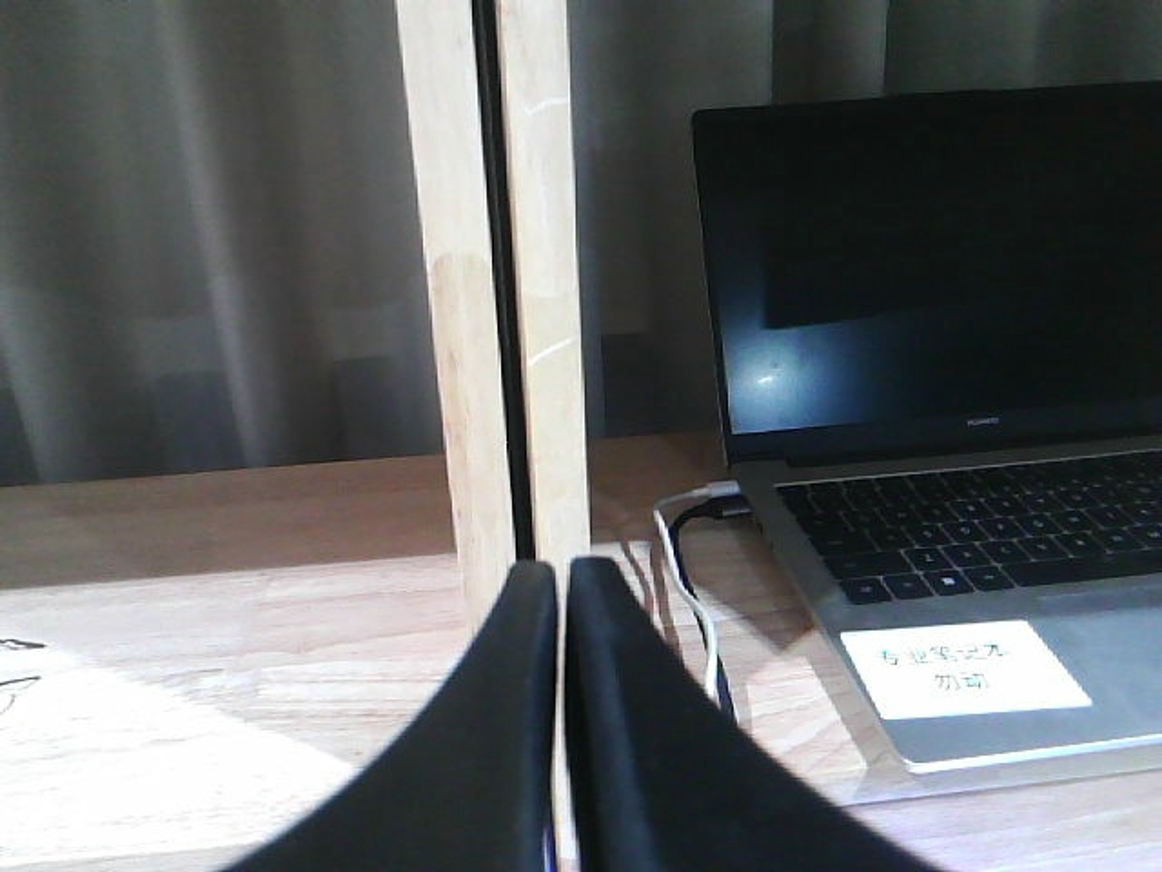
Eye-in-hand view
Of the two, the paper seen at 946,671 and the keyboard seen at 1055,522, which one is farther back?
The keyboard.
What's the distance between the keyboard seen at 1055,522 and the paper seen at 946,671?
Approx. 13.6 cm.
